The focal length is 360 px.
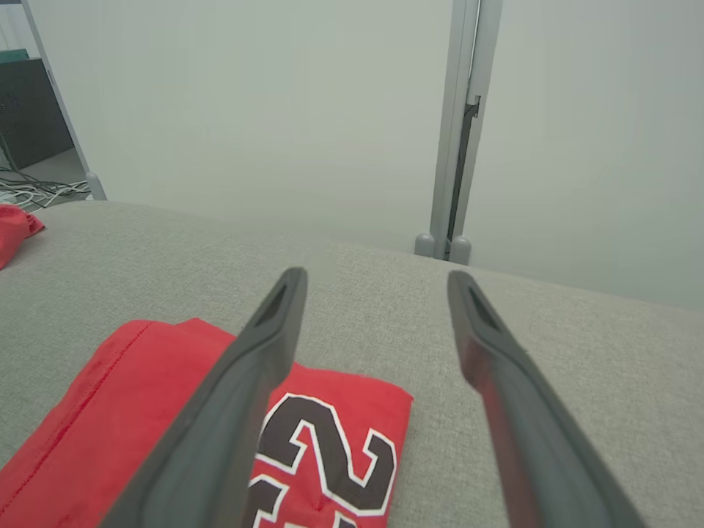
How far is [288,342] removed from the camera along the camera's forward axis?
0.284 ft

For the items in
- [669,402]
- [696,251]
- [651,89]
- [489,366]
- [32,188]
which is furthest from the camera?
[32,188]

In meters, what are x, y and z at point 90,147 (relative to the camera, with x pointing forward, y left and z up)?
(0.965, 0.682, 0.304)

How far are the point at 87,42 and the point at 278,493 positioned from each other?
3.279ft

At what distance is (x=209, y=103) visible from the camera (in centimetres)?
73.1

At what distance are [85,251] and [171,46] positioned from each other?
48.9 centimetres

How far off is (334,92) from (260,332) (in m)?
0.614

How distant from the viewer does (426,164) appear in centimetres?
61.1

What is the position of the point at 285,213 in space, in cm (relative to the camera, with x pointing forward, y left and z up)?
(79.9, 14.6, 11.1)

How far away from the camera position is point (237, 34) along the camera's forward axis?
2.070ft

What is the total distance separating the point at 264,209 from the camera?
2.695ft

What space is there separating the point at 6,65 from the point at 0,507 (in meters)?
2.186

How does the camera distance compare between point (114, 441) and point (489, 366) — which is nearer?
point (489, 366)

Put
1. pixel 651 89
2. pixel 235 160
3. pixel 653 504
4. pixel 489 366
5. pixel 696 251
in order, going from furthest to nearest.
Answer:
pixel 235 160 > pixel 696 251 > pixel 651 89 > pixel 653 504 > pixel 489 366

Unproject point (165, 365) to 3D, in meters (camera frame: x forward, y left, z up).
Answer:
(0.239, 0.121, -0.066)

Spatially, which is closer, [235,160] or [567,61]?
[567,61]

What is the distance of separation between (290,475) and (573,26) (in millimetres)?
593

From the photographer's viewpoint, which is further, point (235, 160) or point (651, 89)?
point (235, 160)

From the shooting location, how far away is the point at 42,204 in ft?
4.440

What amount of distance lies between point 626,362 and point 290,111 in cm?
63.4

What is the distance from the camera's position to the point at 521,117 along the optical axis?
0.522 meters

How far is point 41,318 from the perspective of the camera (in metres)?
0.330

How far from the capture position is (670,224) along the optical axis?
0.505 metres
